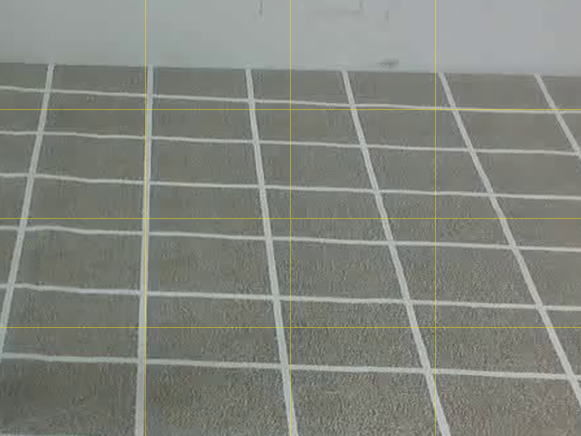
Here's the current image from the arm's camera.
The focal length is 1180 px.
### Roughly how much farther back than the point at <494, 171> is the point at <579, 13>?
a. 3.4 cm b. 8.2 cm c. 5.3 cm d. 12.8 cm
b

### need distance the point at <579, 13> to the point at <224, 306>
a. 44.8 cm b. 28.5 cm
b

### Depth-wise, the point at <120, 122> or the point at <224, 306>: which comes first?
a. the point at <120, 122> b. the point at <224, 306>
b

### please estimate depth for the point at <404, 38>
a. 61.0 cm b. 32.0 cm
a

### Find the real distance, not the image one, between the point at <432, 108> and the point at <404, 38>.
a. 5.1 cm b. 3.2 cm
a

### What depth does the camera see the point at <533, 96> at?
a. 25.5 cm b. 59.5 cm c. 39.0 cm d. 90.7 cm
b

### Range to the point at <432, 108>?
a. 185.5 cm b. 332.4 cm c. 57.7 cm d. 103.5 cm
c

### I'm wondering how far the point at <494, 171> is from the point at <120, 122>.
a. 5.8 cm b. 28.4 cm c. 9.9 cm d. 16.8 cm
d

